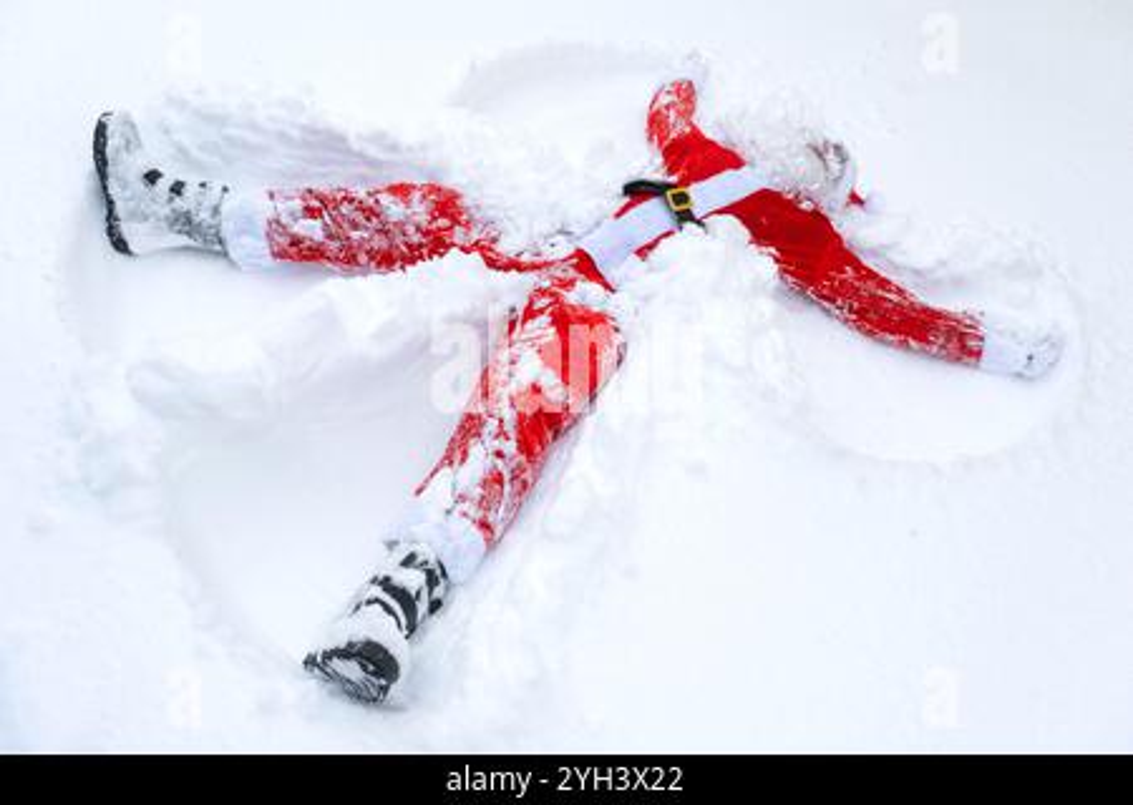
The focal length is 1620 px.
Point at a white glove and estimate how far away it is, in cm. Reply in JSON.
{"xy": [1018, 350], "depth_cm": 342.7}
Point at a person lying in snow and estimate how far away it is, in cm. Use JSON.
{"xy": [540, 330], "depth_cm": 313.4}
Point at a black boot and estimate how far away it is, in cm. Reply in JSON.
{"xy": [381, 625], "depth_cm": 273.9}
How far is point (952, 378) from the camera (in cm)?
347.6
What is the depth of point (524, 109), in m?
3.97
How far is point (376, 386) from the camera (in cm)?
318.0
